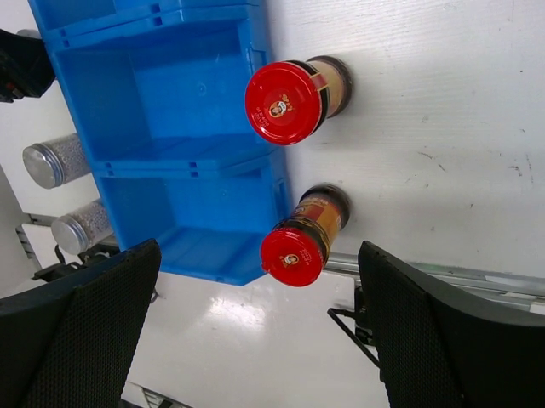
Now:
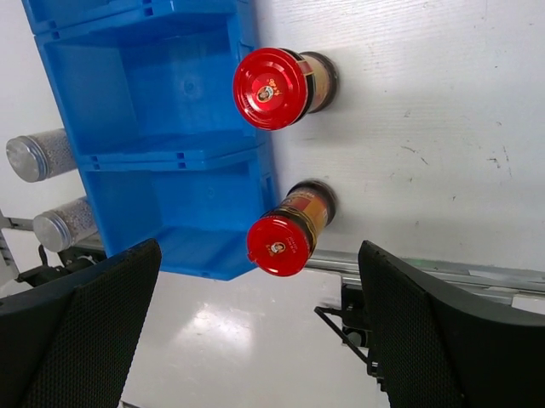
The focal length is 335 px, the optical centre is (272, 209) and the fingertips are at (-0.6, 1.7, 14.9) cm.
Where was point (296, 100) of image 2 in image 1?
[310, 115]
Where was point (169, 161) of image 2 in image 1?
[182, 170]
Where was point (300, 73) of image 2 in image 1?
[313, 89]
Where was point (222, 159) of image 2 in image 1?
[234, 168]
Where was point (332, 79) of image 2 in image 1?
[347, 85]
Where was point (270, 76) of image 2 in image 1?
[283, 92]
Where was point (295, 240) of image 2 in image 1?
[308, 253]
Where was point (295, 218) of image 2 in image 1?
[309, 229]
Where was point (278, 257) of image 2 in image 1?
[291, 269]
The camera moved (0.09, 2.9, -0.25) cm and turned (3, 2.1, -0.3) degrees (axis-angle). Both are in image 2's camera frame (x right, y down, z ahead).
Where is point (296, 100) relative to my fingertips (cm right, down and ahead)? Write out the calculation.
Match in image 1: (310, 115)
Lens distortion: small
With the camera's turn undone = (310, 115) rotated by (-3, -2.1, 0.3) degrees = (298, 134)
Parallax in y = 134 - 100 = 34 px
Pixels from centre = 134 - 209 = -75 px
Depth = (focal length × move down - pixels from centre × move ahead) / parallax = (335 × 2.9 - (-75) × (-0.25)) / 34 = (971.5 - 18.75) / 34 = 952.75 / 34 = 28.0 cm
Right of the camera = (x - centre x) × depth / focal length = (296 - 272) × 28.0 / 335 = 2.0 cm
Down from the camera = (y - centre y) × depth / focal length = (100 - 209) × 28.0 / 335 = -9.1 cm
Offset = (right, down, depth) - fingertips = (2.0, -9.1, 28.0) - (-0.6, 1.7, 14.9) = (2.6, -10.8, 13.1) cm
If I closed now, would that point be between the fingertips? no
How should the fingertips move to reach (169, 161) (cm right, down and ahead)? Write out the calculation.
Match in image 1: (182, 170)
Lens distortion: small
With the camera's turn undone = (182, 170) rotated by (-3, -2.1, 0.3) degrees = (169, 187)
Parallax in y = 187 - 161 = 26 px
Pixels from centre = 187 - 209 = -22 px
Depth = (focal length × move down - pixels from centre × move ahead) / parallax = (335 × 2.9 - (-22) × (-0.25)) / 26 = (971.5 - 5.5) / 26 = 966 / 26 = 37.2 cm
Right of the camera = (x - centre x) × depth / focal length = (169 - 272) × 37.2 / 335 = -11.4 cm
Down from the camera = (y - centre y) × depth / focal length = (161 - 209) × 37.2 / 335 = -5.3 cm
Offset = (right, down, depth) - fingertips = (-11.4, -5.3, 37.2) - (-0.6, 1.7, 14.9) = (-10.8, -7.0, 22.3) cm
If I closed now, would that point be between the fingertips? no
